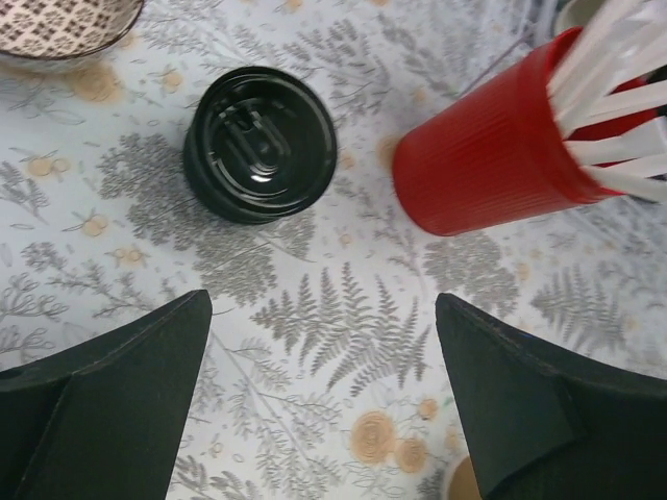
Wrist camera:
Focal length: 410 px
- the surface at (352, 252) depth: 33.5 centimetres.
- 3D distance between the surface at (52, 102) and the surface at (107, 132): 3.6 centimetres.
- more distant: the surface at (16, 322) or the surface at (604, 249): The surface at (604, 249).
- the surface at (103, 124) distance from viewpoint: 26.9 centimetres.
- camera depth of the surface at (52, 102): 25.8 centimetres.
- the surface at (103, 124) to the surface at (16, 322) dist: 13.5 centimetres.
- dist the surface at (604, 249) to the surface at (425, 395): 30.2 centimetres.
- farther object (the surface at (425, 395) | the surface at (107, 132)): The surface at (425, 395).
